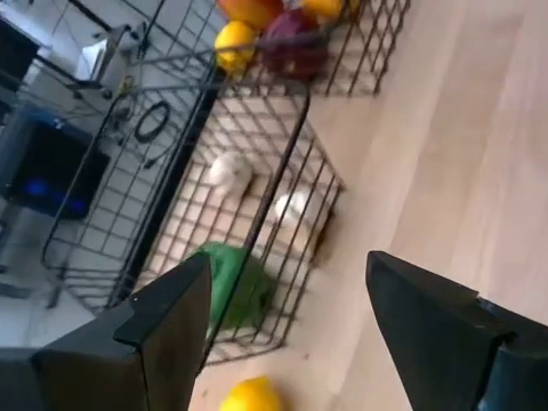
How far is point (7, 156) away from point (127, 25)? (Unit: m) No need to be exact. 1.4
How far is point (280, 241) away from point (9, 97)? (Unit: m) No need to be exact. 2.7
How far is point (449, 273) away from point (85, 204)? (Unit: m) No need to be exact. 2.5
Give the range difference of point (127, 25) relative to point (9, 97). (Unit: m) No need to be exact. 0.5
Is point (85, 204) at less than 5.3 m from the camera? yes
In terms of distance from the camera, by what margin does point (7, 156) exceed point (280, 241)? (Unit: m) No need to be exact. 1.7
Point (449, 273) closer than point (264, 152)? yes
